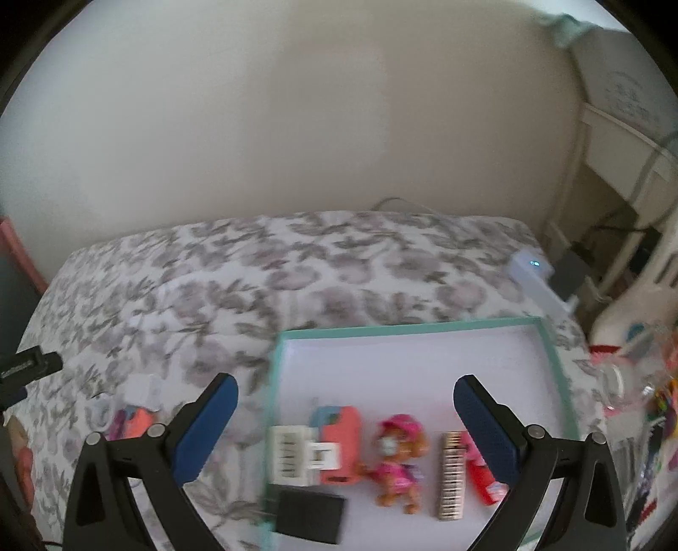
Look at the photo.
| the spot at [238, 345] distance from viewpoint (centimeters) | 26.4 |
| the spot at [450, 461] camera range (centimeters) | 16.7 |
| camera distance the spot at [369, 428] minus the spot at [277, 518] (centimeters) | 7.8 |
